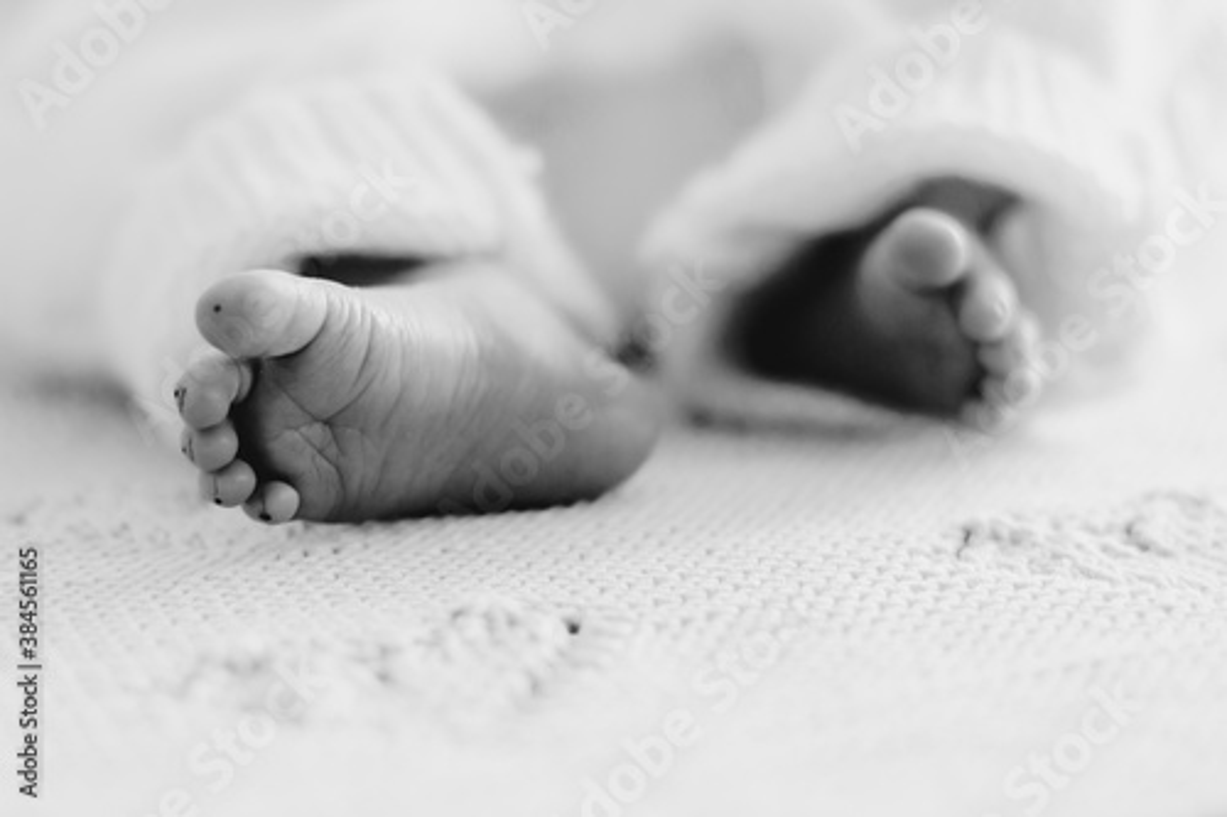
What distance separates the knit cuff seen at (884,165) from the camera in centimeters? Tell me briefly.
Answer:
About 30.8 cm from the camera.
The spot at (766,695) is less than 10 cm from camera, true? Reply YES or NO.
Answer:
NO.
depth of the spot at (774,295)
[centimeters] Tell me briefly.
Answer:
Roughly 32.7 cm from the viewpoint.
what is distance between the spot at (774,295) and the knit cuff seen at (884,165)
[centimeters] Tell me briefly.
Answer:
My estimate is 2.9 cm.
